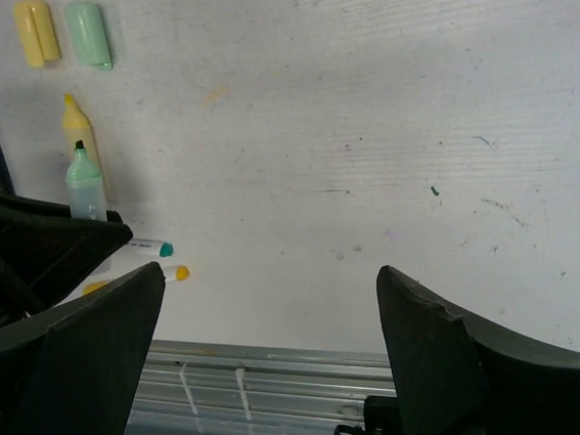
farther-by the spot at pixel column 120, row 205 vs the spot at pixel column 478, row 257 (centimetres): 5
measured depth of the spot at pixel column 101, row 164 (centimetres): 34
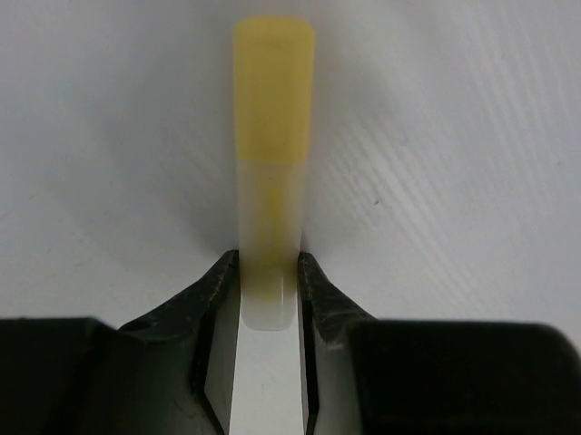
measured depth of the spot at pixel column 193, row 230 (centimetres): 15
